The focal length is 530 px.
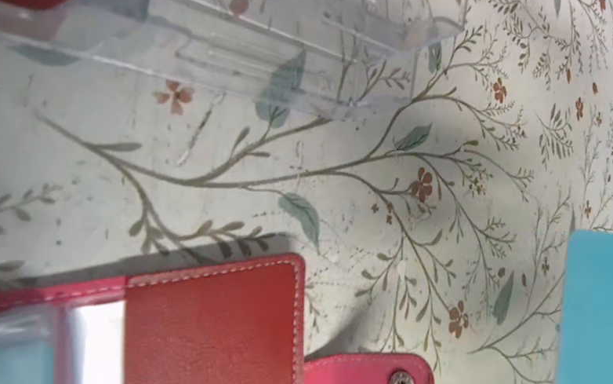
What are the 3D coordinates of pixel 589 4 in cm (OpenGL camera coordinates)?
(23.0, 14.4, -38.3)

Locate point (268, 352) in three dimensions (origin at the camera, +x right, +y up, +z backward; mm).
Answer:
(-10, -50, -191)

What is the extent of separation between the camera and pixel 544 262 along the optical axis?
34.6 cm

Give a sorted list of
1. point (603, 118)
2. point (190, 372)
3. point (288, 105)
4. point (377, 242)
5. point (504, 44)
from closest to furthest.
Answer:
point (190, 372)
point (288, 105)
point (377, 242)
point (504, 44)
point (603, 118)

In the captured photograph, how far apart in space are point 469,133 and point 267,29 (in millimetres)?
135

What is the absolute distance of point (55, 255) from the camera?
0.157 m

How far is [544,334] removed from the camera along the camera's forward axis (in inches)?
13.74

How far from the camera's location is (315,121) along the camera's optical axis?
209mm

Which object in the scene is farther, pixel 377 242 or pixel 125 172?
pixel 377 242

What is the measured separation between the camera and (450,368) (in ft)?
0.902

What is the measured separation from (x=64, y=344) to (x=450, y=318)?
0.600ft

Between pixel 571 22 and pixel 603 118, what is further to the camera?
pixel 603 118

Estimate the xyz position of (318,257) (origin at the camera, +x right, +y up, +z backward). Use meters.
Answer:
(0.007, -0.023, -0.213)

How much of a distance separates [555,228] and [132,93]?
0.299m

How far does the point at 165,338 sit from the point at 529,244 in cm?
24.5

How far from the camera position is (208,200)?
0.183 metres

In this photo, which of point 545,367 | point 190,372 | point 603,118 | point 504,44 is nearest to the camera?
point 190,372

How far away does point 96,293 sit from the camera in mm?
159

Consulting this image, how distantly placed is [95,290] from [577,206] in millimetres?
345

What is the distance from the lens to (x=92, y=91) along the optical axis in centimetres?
15.9

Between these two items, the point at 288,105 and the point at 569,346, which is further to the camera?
the point at 288,105

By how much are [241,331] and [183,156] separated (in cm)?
5.5

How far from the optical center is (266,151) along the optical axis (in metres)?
0.196
